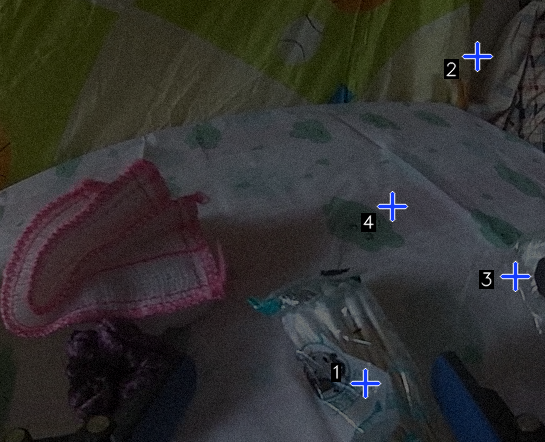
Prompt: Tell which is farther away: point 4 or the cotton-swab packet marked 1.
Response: Looks like point 4.

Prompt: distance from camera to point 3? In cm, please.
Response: It's 16.7cm away.

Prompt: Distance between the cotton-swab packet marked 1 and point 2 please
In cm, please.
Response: About 59.1cm, straight-line.

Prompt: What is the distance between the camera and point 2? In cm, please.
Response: 44.5cm, roughly.

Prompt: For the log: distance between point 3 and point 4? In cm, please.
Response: Best guess: 10.5cm.

